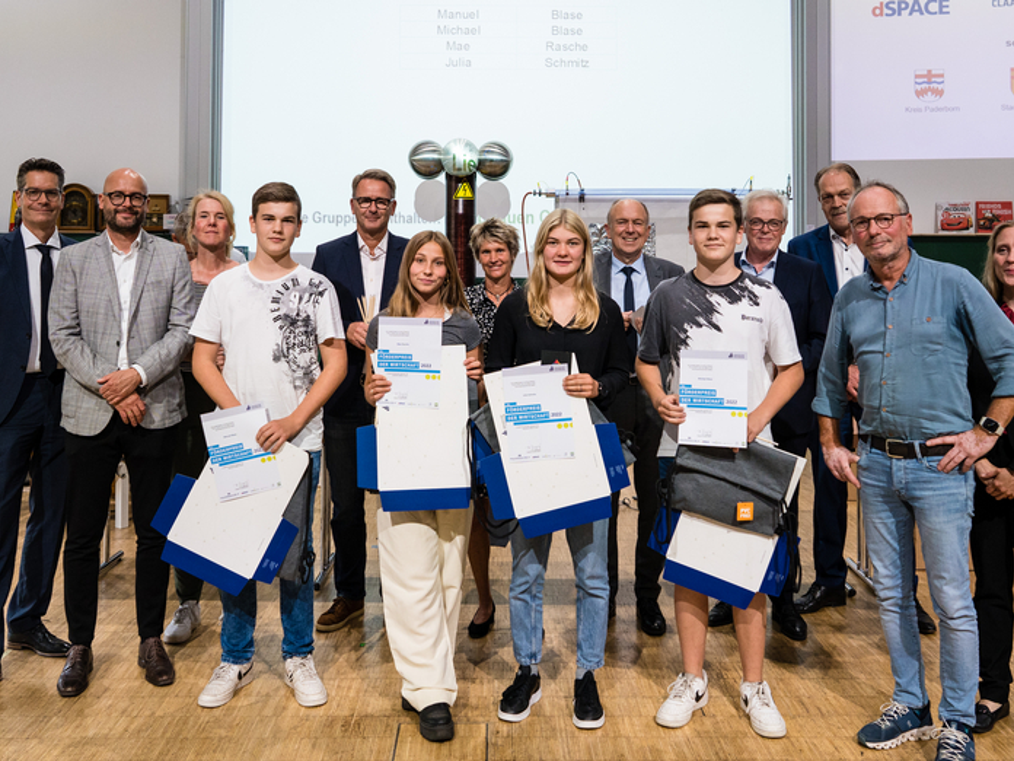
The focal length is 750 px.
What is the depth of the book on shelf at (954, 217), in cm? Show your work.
Endpoints: (934, 217), (973, 217)
Actual size: about 31.3 cm
Apparent size = 973 - 934 = 39 px
Distance from the camera = focal length * actual size / apparent size = 750 * 31.3 / 39 = 601.9 cm
